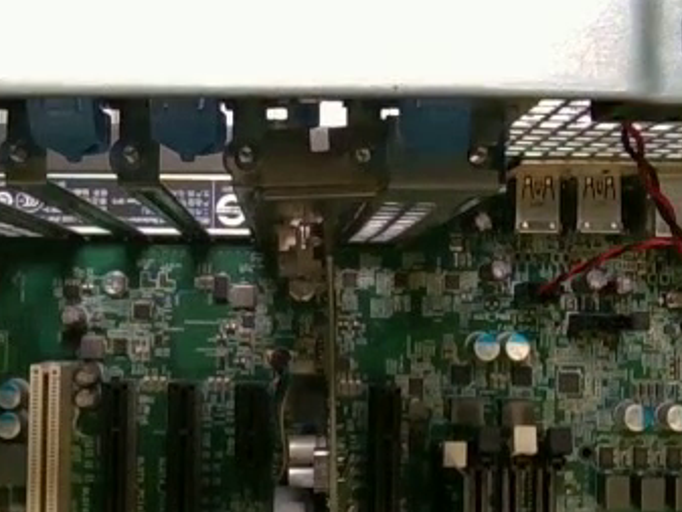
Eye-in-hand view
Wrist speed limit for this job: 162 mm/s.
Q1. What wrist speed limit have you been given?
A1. The wrist speed limit is 162 mm/s.

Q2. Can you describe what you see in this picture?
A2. It shows the inside of a computer case from above, with a green circuit board, expansion slots, blue clips along the back panel and a red and black cable on the right.

Q3. Checking: how far is the surface at (x=531, y=3) from my camera right now? [inches] Roughly is fine.
A3. I'd estimate 4 inches.

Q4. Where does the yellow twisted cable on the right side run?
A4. The twisted cable is red and black, not yellow; it runs down to the circuit board.

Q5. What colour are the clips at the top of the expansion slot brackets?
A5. Blue

Q6. The surface at (x=474, y=217) — depth? [inches] Roughly is fine.
A6. The surface at (x=474, y=217) sits about 10 inches away.

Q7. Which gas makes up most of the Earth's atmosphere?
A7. Nitrogen

Q8. What depth does the camera see the surface at (x=270, y=63) at? [inches] Roughly is fine.
A8. Around 4 inches.

